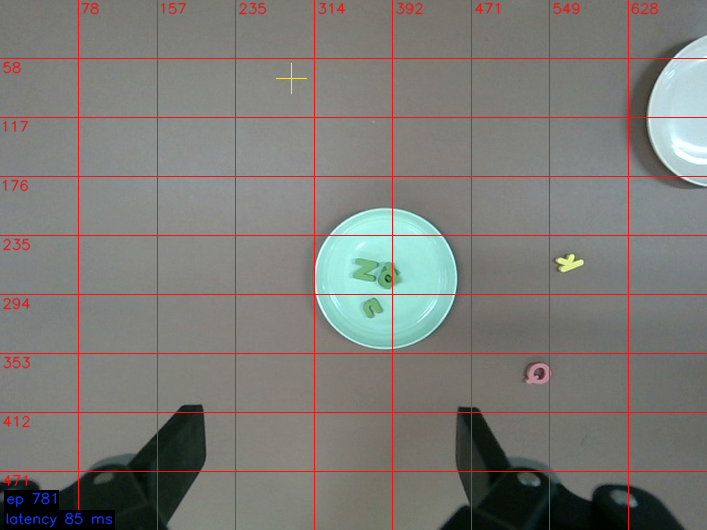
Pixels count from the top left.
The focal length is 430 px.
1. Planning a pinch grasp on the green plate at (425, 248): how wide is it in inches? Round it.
8 inches
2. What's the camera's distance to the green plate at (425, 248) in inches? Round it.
24 inches
